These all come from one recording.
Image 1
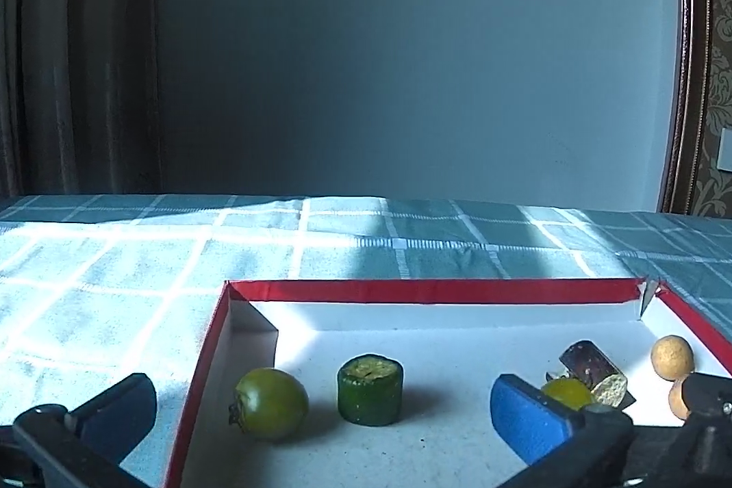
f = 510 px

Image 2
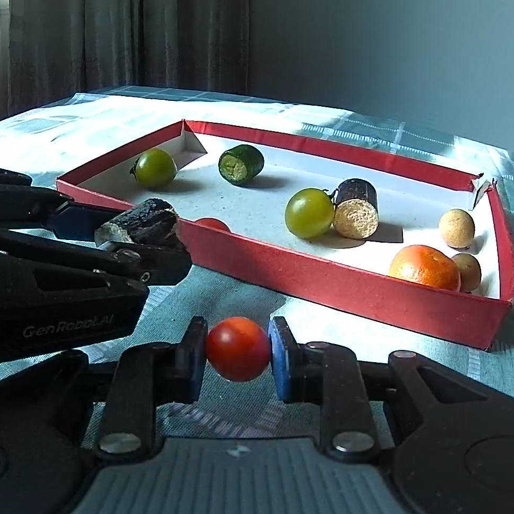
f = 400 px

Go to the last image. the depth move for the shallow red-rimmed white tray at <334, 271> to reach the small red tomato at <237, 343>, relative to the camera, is closer
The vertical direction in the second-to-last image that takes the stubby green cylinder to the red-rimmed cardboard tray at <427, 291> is up.
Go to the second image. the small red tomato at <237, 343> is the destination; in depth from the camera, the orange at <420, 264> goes closer
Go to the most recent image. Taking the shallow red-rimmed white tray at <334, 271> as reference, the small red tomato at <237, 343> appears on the left side in the photo.
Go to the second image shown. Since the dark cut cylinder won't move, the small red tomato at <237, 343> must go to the right in the image to meet it.
